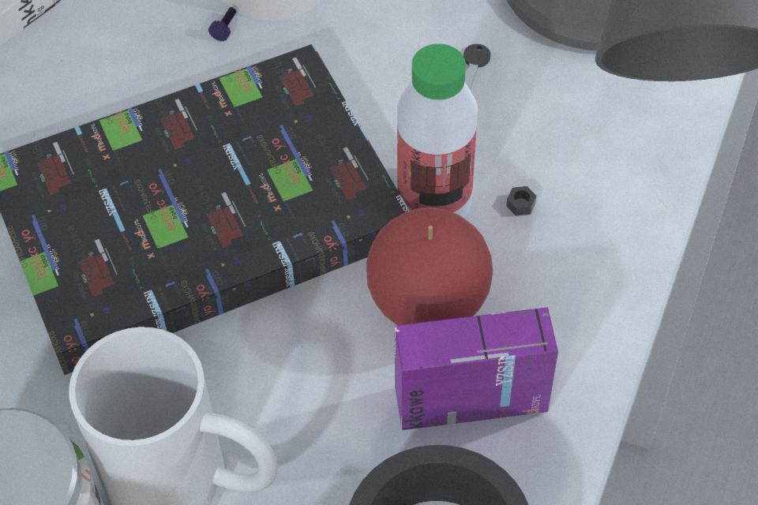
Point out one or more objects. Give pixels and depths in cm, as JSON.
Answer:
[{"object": "key", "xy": [475, 61], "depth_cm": 100.3}, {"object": "bolt", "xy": [222, 26], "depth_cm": 100.9}]

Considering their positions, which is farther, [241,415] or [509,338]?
[241,415]

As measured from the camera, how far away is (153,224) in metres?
0.91

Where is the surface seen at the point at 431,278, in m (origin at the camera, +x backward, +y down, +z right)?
(-0.839, 0.015, 0.029)

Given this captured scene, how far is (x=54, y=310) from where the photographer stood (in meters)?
0.88

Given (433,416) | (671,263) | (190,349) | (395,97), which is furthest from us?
(395,97)

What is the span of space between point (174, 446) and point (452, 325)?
166 mm

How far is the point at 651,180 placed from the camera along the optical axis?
3.119ft

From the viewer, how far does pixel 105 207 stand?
0.92m

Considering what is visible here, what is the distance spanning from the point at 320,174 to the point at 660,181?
214 millimetres

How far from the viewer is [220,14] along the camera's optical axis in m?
1.03

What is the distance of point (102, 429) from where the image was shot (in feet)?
2.65

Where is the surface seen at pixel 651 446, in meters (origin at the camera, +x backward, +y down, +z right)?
(-1.815, 0.233, 0.327)

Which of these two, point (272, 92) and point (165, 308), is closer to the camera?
point (165, 308)

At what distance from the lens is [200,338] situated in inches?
35.08

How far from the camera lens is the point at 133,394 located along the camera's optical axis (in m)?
0.81

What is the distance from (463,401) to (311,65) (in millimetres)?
264

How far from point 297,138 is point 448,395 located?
8.25 inches
